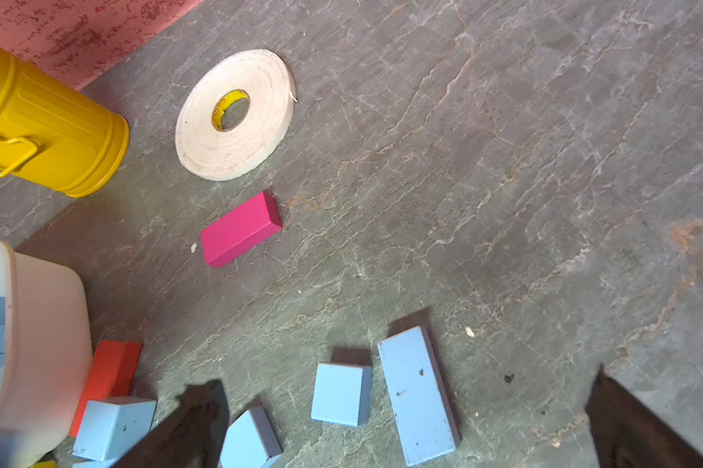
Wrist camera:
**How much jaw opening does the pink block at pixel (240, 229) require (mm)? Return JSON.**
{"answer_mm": 32}

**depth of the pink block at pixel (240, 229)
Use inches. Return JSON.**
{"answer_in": 11.1}

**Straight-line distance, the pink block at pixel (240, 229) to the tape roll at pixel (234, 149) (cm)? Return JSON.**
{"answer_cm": 7.4}

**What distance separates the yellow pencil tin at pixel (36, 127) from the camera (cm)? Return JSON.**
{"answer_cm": 31.0}

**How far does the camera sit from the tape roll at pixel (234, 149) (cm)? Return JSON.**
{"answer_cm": 31.8}

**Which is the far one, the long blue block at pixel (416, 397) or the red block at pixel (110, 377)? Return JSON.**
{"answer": "red block"}

